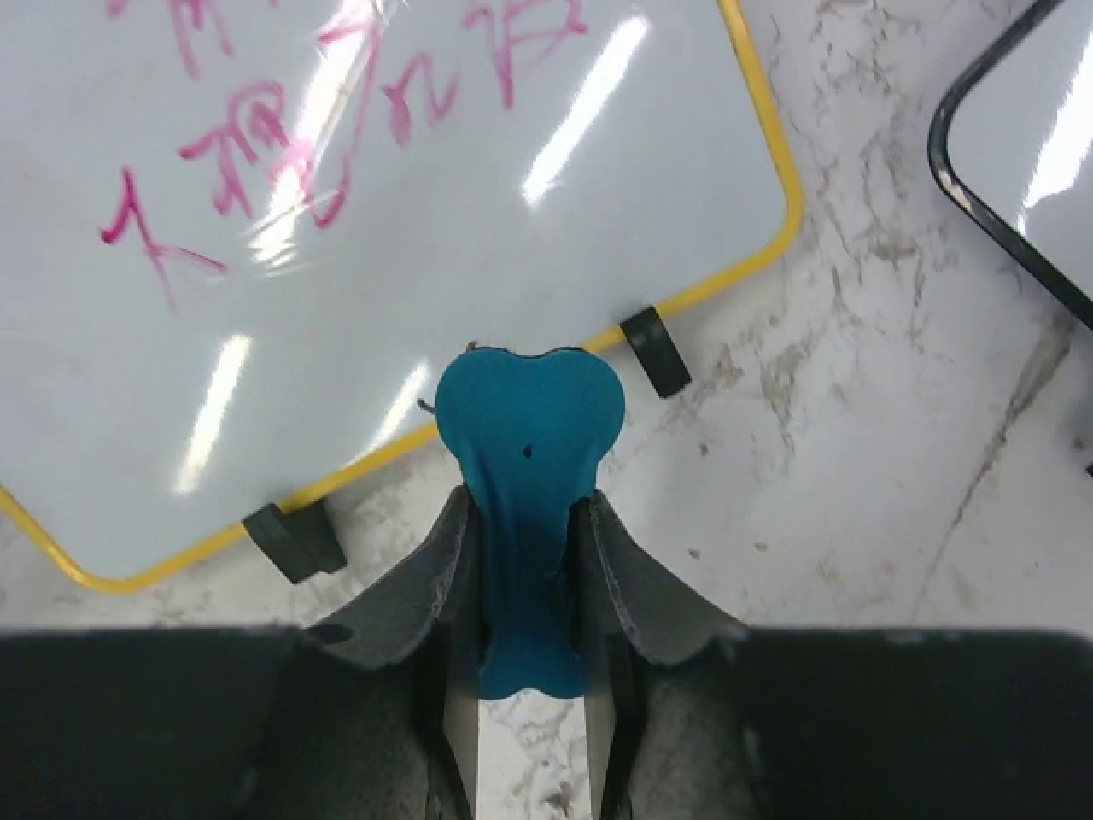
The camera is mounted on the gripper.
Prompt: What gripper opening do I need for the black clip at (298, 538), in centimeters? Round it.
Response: 3 cm

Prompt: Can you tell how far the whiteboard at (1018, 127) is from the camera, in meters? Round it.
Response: 0.20 m

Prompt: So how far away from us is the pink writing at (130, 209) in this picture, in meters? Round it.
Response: 0.20 m

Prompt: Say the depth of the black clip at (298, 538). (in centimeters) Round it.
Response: 24 cm

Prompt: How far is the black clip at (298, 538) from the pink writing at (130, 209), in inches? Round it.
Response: 5 in

